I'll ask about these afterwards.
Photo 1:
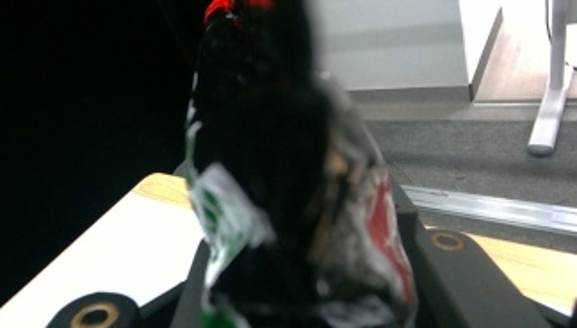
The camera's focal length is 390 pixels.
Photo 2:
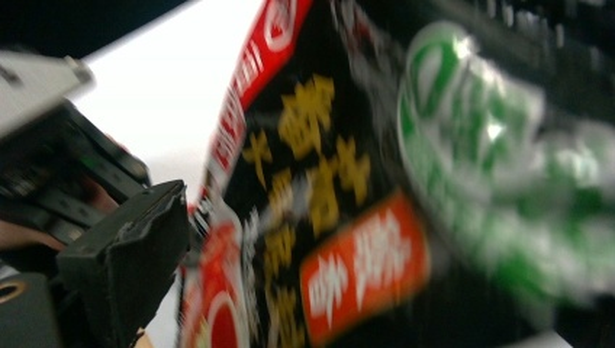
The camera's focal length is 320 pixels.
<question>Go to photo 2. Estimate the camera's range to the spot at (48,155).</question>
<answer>about 0.17 m</answer>
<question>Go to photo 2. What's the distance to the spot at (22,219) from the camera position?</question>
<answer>about 0.16 m</answer>
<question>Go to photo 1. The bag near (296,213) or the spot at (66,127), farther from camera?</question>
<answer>the spot at (66,127)</answer>
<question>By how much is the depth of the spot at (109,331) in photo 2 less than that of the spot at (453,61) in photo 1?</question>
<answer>1.44 m</answer>
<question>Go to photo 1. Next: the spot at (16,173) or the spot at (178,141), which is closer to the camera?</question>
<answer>the spot at (16,173)</answer>
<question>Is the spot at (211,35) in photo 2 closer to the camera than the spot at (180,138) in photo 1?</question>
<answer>yes</answer>
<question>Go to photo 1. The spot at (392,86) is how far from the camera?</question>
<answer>about 1.69 m</answer>
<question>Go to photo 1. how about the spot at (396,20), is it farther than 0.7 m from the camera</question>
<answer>yes</answer>
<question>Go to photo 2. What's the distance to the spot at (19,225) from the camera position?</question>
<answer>about 0.16 m</answer>
